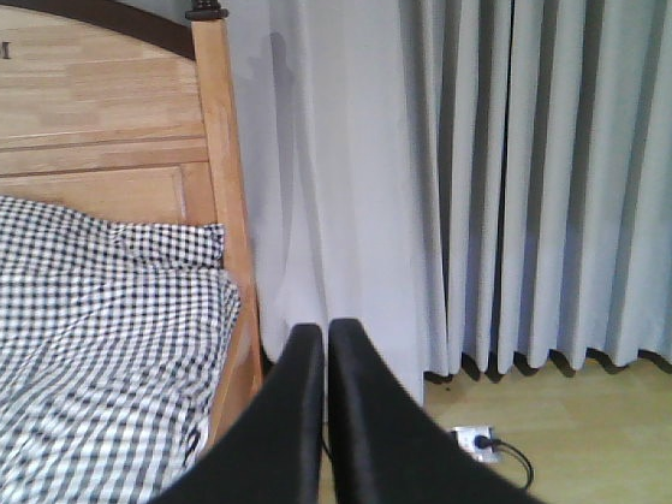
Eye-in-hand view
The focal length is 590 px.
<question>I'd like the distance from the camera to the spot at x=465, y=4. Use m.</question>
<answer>1.3</answer>
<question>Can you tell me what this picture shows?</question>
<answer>It shows part of a wooden bed with a checked cover beside long pale curtains, with a cable and a small white object on the floor and a dark gripper in front.</answer>
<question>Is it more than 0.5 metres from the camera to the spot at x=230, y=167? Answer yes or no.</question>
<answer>Yes.</answer>
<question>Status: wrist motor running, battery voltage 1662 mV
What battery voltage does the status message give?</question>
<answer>The status message gives a battery voltage of 1662 mV.</answer>
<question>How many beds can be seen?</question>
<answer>Just one.</answer>
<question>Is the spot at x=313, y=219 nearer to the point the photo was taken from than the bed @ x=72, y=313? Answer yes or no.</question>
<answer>No.</answer>
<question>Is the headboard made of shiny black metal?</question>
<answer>No, the headboard is mostly light brown wood.</answer>
